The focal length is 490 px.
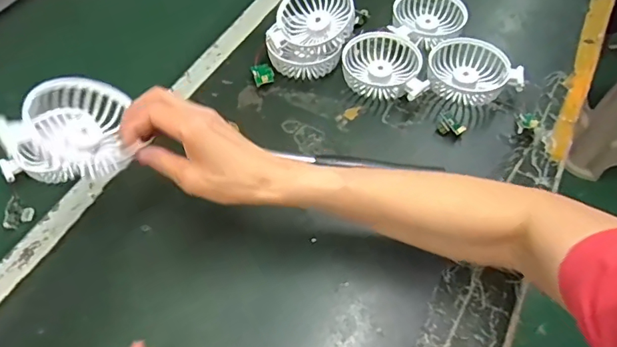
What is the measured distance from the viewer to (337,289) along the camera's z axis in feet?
1.412

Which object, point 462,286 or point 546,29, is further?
point 546,29

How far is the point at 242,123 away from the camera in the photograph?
21.33 inches

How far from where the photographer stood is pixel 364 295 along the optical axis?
42.7 cm

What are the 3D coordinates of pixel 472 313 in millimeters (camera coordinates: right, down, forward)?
(140, 120, 417)

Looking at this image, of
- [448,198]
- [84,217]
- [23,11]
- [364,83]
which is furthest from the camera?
[23,11]

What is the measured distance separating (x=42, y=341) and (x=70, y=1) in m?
0.629

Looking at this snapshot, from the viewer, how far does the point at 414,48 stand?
1.865 feet

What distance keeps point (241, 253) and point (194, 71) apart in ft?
0.877

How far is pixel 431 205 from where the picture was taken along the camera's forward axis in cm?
37.6

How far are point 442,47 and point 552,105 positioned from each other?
142mm

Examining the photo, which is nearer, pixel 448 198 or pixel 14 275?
pixel 448 198

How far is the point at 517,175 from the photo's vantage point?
0.503 m

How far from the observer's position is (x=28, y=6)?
2.586 feet

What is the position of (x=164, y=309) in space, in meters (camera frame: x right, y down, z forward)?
(-0.125, 0.118, 0.423)

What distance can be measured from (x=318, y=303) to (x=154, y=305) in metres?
0.143

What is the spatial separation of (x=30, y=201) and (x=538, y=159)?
21.23 inches

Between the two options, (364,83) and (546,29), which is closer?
(364,83)

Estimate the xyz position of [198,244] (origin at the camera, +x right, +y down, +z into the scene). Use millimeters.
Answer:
(-103, 67, 457)

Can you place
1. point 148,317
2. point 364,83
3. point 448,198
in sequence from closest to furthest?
point 448,198 → point 148,317 → point 364,83

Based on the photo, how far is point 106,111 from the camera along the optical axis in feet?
1.422

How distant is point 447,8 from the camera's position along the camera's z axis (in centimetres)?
62.7

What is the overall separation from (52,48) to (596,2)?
827 mm
